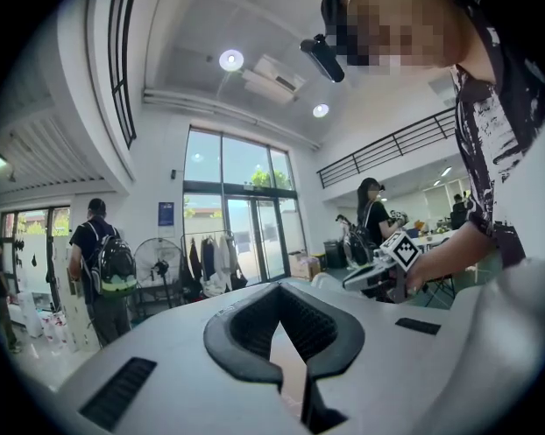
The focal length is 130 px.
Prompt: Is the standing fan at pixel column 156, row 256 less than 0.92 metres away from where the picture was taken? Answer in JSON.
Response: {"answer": false}

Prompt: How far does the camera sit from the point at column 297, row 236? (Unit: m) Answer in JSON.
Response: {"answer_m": 4.35}

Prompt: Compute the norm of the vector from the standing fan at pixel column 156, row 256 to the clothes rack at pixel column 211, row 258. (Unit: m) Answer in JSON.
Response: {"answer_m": 0.96}

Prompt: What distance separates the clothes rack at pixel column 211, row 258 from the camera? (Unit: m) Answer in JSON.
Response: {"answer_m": 2.27}

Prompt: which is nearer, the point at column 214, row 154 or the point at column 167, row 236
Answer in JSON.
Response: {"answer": "point at column 167, row 236"}

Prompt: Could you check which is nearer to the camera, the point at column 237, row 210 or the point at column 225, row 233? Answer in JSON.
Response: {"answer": "point at column 225, row 233"}

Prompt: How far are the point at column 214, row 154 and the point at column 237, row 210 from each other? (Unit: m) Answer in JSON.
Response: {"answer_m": 1.70}

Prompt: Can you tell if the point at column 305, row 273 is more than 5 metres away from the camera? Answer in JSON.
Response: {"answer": false}

